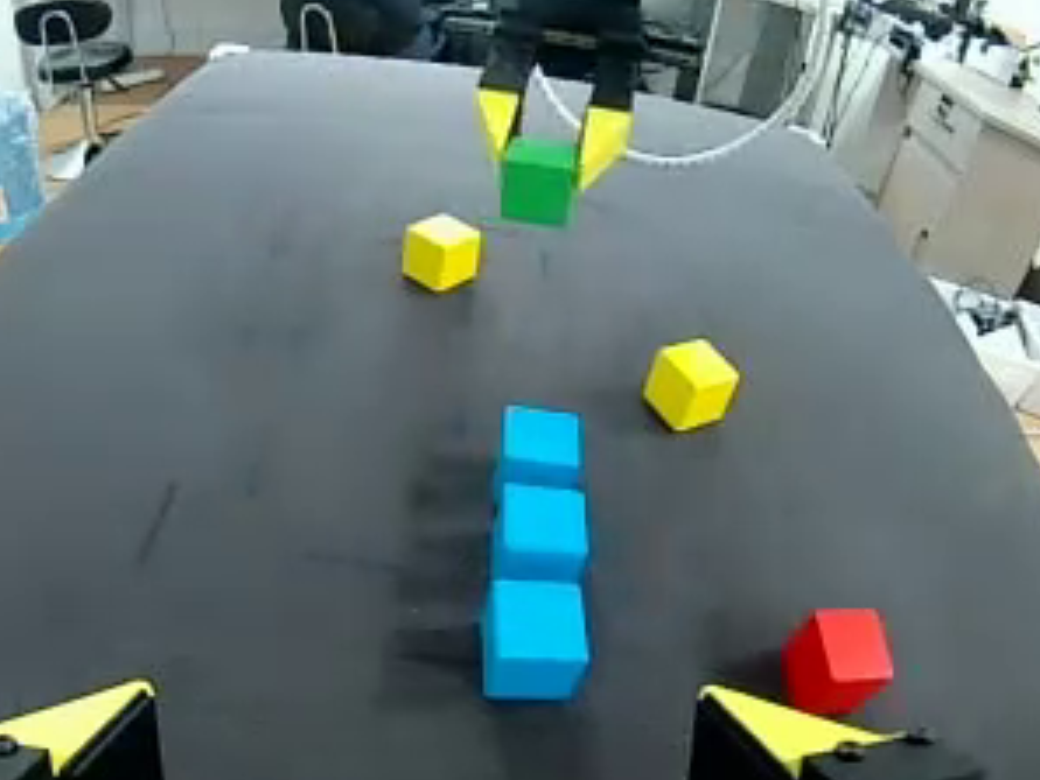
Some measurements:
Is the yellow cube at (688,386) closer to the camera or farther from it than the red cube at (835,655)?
Farther.
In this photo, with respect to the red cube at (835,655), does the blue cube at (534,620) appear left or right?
Left.
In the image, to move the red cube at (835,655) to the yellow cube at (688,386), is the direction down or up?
Up.
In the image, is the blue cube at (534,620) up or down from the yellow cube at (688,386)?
Down.
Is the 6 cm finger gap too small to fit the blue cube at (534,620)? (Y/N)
N.
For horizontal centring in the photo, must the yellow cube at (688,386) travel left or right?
Left.
